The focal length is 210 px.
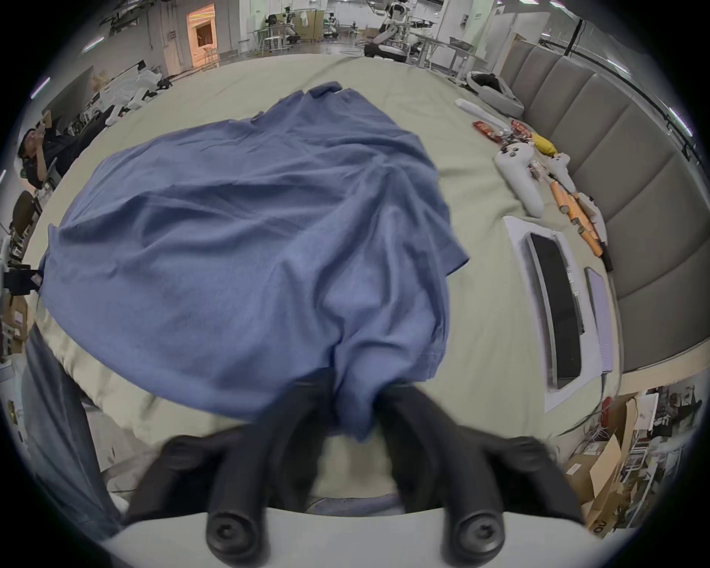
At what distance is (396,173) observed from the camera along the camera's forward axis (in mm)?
156

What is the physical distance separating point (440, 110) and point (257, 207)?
38.7 centimetres

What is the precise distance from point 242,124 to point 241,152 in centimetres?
6.4

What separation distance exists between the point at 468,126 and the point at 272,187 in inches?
14.60

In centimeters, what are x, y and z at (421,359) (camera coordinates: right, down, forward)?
(3.9, 4.4, 11.4)

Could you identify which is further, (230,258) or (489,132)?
(489,132)

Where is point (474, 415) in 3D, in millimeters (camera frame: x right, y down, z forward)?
(85, 93, 115)

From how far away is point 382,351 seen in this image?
0.110 metres

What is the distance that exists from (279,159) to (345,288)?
0.143m

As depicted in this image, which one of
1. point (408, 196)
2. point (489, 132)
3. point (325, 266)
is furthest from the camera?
point (489, 132)

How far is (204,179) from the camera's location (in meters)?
0.151

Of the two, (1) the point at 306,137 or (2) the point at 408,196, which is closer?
(2) the point at 408,196

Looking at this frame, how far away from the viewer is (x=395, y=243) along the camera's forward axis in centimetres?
13.5

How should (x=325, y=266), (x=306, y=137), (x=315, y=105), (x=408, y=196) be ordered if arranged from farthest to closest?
(x=315, y=105) → (x=306, y=137) → (x=408, y=196) → (x=325, y=266)

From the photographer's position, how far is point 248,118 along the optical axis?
19.6cm

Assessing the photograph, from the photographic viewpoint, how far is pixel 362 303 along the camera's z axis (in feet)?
0.392

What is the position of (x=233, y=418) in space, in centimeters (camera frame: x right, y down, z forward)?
(-7.4, 8.2, 9.7)

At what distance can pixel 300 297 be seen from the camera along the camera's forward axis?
12.1cm

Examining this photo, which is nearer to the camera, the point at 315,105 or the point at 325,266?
the point at 325,266

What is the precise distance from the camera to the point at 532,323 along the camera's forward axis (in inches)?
5.78

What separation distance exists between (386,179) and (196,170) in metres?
0.199

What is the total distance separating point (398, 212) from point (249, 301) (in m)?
0.117

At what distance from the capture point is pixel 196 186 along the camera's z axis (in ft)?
0.473
